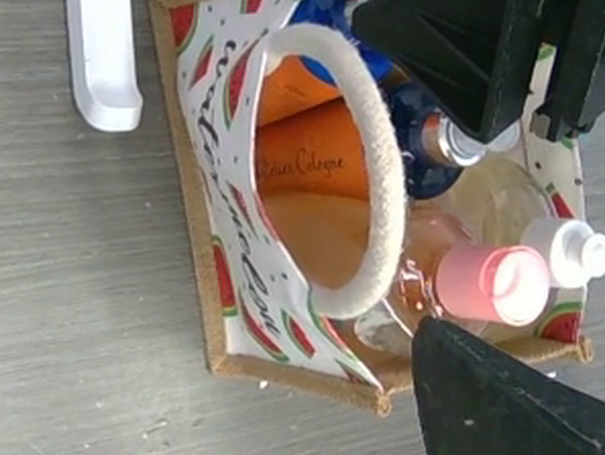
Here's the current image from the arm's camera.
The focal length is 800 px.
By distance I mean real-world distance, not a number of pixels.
As the crow flies, the point at 168,368 to the point at 98,294 is 6 cm.
As the crow flies, the point at 548,223 to the point at 347,396 is 12 cm.
As the crow flies, the point at 139,64 to the point at 553,184 is 23 cm.
The distance between the camera and the point at 131,103 comes out to 41 cm.
